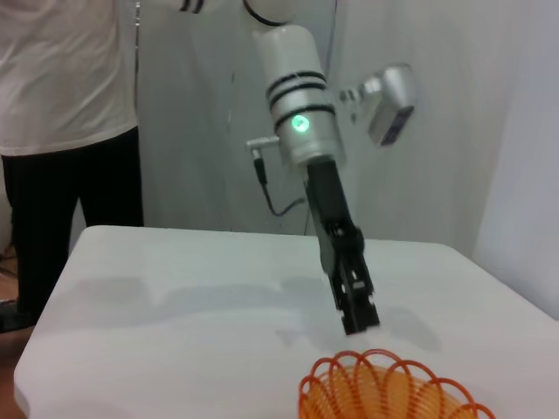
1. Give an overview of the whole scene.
A pale robot arm with a dark gripper reaches down over a white table toward an orange basket. Someone in a white top and black trousers stands at the left, and there are plain pale grey and white surfaces behind the table.
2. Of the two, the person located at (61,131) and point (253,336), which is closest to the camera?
point (253,336)
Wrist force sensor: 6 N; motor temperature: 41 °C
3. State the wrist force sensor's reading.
The wrist force sensor reads 6 N.
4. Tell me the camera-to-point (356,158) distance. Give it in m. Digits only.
1.5
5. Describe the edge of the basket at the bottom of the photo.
Its edge is a row of overlapping, open orange loops.
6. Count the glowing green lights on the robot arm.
One green light
